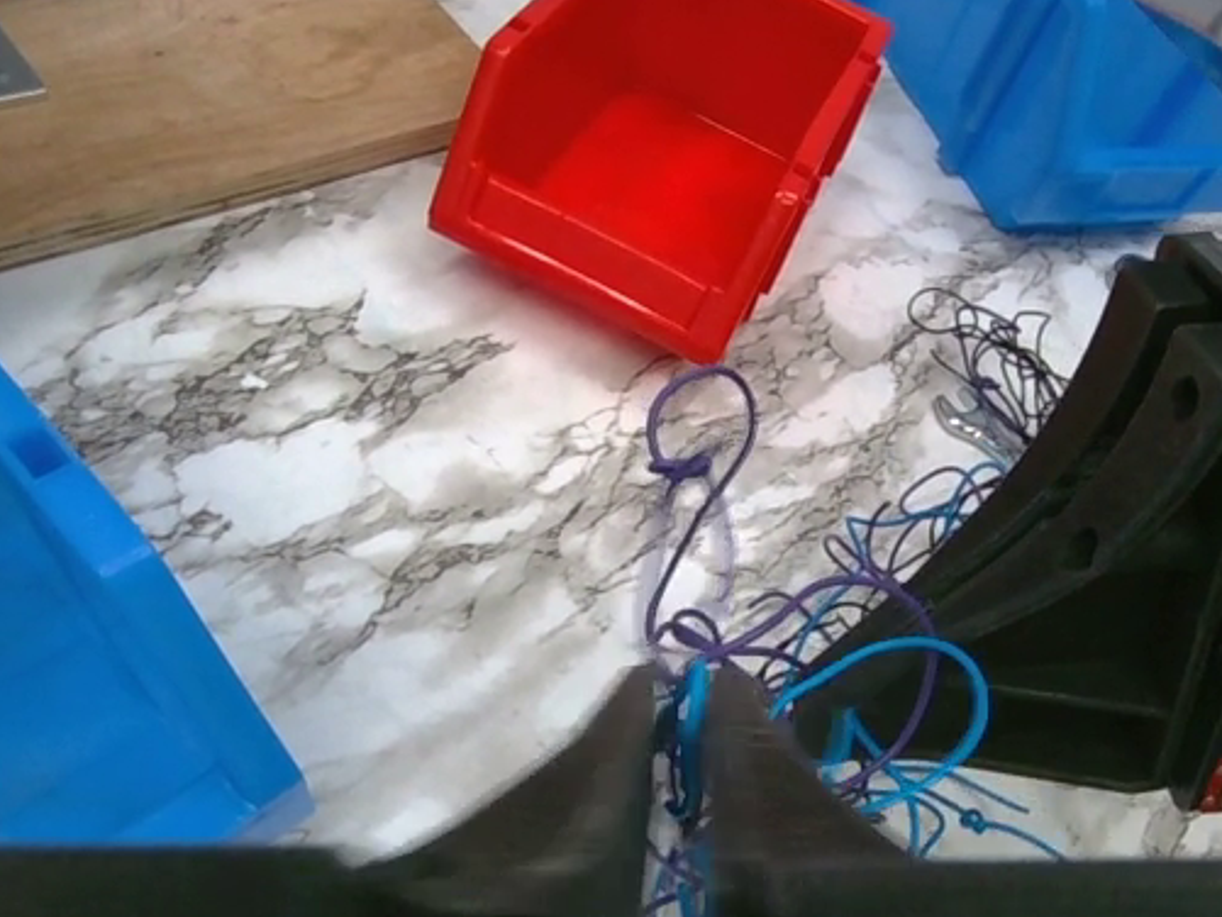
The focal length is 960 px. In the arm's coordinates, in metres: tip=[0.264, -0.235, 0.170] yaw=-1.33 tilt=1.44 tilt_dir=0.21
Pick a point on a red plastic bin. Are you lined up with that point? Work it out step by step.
Red plastic bin: pixel (657, 125)
Where the gripper would land if lowered vertically: (558, 913)
Gap right in the picture ≈ 0.009 m
Gap up in the picture ≈ 0.354 m
Picture right, in the arm's axes = (cos(yaw), sin(yaw)) = (cos(-1.33), sin(-1.33)) = (0.238, -0.971)
Picture up, in the arm's axes = (-sin(yaw), cos(yaw)) = (0.971, 0.238)
Move = gap right × picture right + gap up × picture up = 0.009 × (0.238, -0.971) + 0.354 × (0.971, 0.238) = (0.346, 0.076) m
New position = tip + move = (0.264, -0.235) + (0.346, 0.076) = (0.610, -0.159) m
Distance to move = √(0.346² + 0.076²) = 0.354 m
Lined up (within 0.02 m)? 0.354 ≥ 0.02, so no
